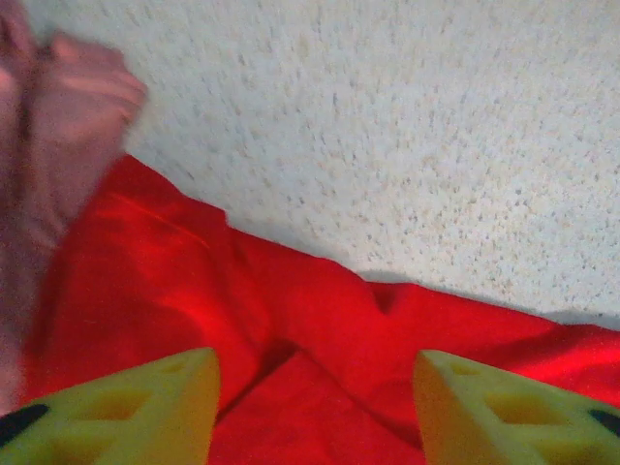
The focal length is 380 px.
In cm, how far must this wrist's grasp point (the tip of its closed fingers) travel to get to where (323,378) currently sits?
9.9

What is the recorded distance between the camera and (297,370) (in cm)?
18.0

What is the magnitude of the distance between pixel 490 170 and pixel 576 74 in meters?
0.13

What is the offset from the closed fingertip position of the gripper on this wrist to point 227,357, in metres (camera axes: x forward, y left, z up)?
(0.077, 0.039, -0.023)

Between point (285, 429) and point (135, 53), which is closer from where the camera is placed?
point (285, 429)

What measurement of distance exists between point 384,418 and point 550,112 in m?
0.25

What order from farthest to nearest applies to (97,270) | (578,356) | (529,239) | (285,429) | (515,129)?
(515,129) > (529,239) > (578,356) > (285,429) > (97,270)

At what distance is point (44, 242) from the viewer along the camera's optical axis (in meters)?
0.17

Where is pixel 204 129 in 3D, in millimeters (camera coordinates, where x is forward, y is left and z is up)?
(217, 61, 59)

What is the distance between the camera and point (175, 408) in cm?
6.7

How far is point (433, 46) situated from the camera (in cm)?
27.1

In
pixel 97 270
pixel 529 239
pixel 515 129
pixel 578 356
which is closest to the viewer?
pixel 97 270

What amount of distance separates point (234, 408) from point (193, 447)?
10.1 centimetres

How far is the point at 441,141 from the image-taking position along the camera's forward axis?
25.1 cm

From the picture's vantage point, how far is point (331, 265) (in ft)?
0.63

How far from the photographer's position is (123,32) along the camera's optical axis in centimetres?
22.1

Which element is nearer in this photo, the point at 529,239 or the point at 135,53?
the point at 135,53

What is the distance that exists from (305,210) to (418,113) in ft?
0.35

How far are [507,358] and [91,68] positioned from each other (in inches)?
10.61

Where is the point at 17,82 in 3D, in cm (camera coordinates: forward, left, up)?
(16.7, 13.0, 6.7)

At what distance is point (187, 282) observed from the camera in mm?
164

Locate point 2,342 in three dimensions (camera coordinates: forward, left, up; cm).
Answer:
(14.1, 11.6, -4.2)

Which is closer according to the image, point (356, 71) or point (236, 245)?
point (236, 245)

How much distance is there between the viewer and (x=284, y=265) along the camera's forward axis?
0.18 m

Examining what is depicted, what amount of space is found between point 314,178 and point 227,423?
0.14 m

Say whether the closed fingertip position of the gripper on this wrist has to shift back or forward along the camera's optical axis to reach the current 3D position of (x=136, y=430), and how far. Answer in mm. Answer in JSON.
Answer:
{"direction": "back", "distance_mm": 36}

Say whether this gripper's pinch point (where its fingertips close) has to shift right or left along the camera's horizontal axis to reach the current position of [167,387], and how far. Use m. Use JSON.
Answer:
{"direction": "left", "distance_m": 0.028}
